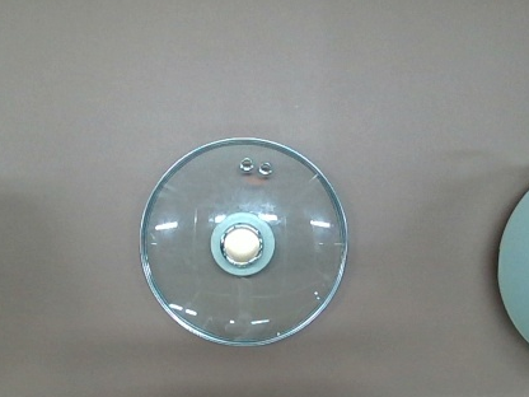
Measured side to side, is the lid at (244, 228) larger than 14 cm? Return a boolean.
True
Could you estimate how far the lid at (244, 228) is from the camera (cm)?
Close to 53.3 cm.
